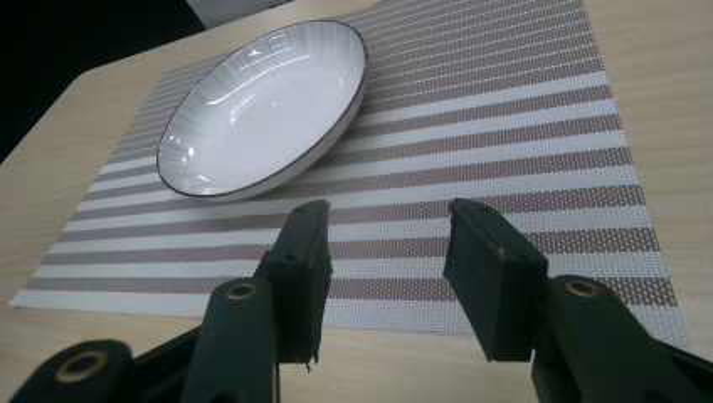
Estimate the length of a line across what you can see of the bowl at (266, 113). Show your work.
Actual size ~ 17.5 cm
Edges: (177, 192), (356, 32)
Size in the image = sqrt((356 - 177)**2 + (192 - 32)**2) = 240 px
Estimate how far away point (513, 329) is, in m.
0.074
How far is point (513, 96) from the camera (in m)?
0.227
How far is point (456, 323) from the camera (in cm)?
16.7
